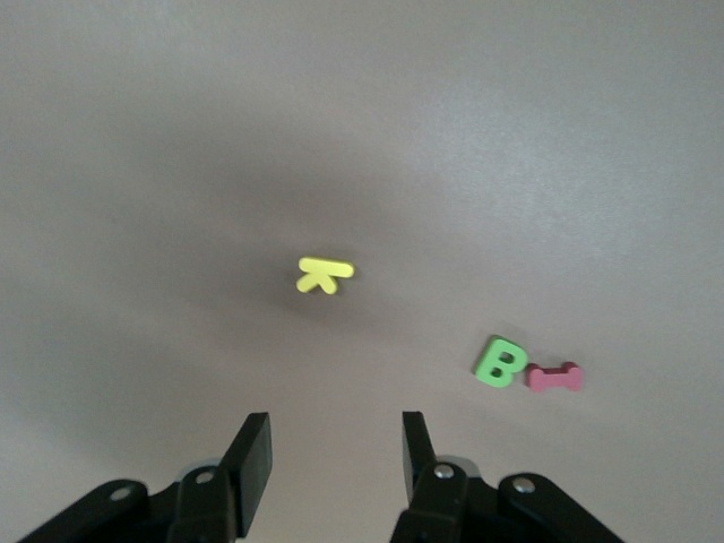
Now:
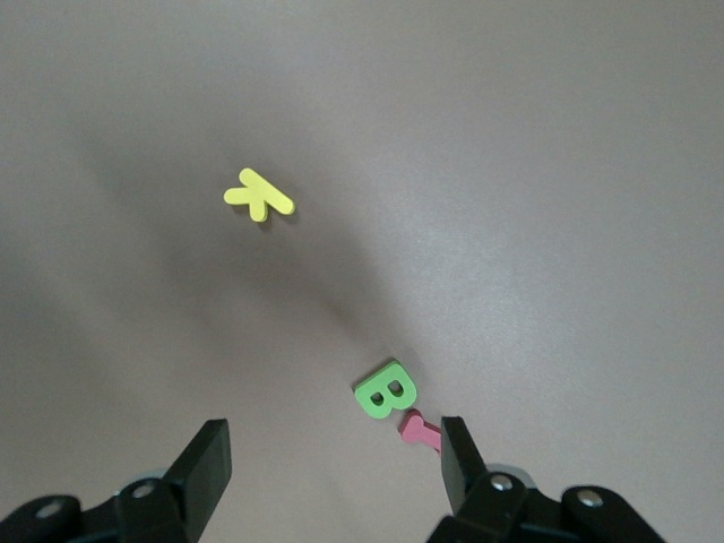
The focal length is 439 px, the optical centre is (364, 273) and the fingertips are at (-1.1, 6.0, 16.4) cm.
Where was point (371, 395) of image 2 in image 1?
[490, 371]
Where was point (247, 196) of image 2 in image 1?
[314, 279]
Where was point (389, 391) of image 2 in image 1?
[503, 362]
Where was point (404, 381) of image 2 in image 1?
[511, 349]
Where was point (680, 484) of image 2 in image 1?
out of view
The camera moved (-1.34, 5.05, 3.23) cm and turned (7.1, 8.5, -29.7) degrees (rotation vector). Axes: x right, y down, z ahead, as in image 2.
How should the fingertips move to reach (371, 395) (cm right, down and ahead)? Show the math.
Same point in image 1: (490, 371)
Lens distortion: small
Corrected for the turn = (490, 371) rotated by (-7.1, -8.5, 29.7) degrees = (349, 460)
Parallax in y = 460 − 395 = 65 px
Pixels from centre = 460 − 273 = 187 px
Depth = (focal length × move down − pixels from centre × move ahead) / parallax = (439 × 5.05 − 187 × 3.23) / 65 = (2216.95 − 604.01) / 65 = 1612.94 / 65 = 24.8 cm
Right of the camera = (x − centre x) × depth / focal length = (371 − 364) × 24.8 / 439 = 0.4 cm
Down from the camera = (y − centre y) × depth / focal length = (395 − 273) × 24.8 / 439 = 6.9 cm
Offset = (right, down, depth) − fingertips = (0.4, 6.9, 24.8) − (-1.1, 6.0, 16.4) = (1.5, 0.9, 8.4) cm
Between the fingers? no
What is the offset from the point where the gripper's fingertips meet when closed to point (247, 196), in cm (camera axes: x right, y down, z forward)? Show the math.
Same point in image 1: (314, 279)
Lens distortion: small
Corrected for the turn = (314, 279) rotated by (-7.1, -8.5, 29.7) degrees = (238, 289)
Parallax in y = 289 − 196 = 93 px
Pixels from centre = 289 − 273 = 16 px
Depth = (focal length × move down − pixels from centre × move ahead) / parallax = (439 × 5.05 − 16 × 3.23) / 93 = (2216.95 − 51.68) / 93 = 2165.27 / 93 = 23.3 cm
Right of the camera = (x − centre x) × depth / focal length = (247 − 364) × 23.3 / 439 = -6.2 cm
Down from the camera = (y − centre y) × depth / focal length = (196 − 273) × 23.3 / 439 = -4.1 cm
Offset = (right, down, depth) − fingertips = (-6.2, -4.1, 23.3) − (-1.1, 6.0, 16.4) = (-5.1, -10.1, 6.9) cm
Between the fingers? no
